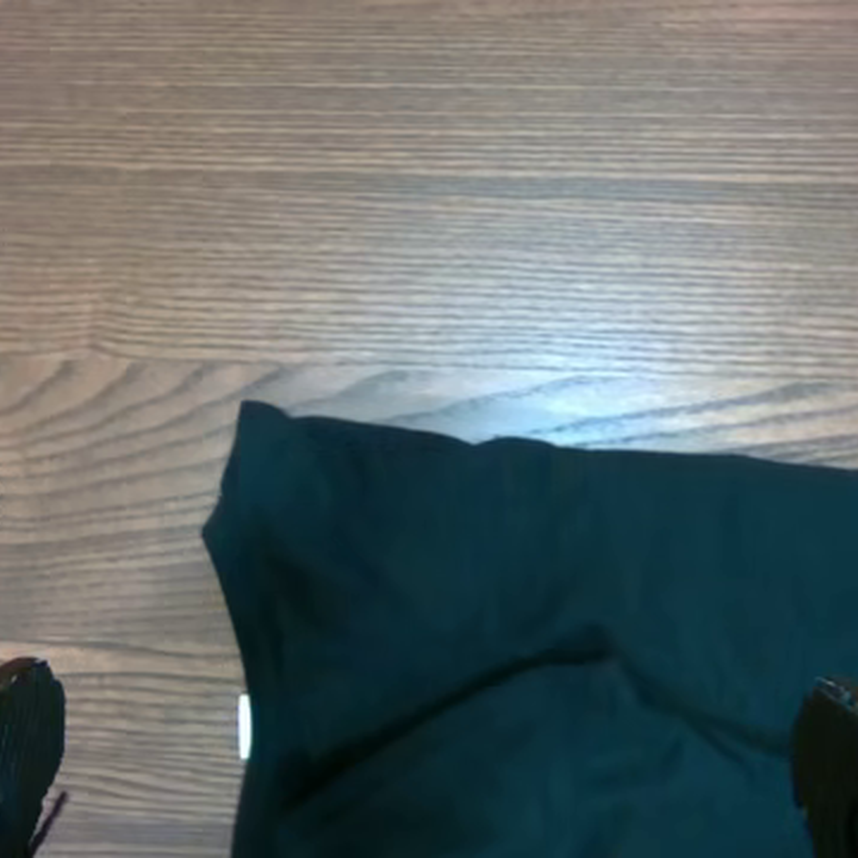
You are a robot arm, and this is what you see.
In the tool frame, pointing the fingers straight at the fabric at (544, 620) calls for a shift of 1.7 in right and 5.2 in down.
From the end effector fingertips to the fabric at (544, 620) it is 8.9 in.
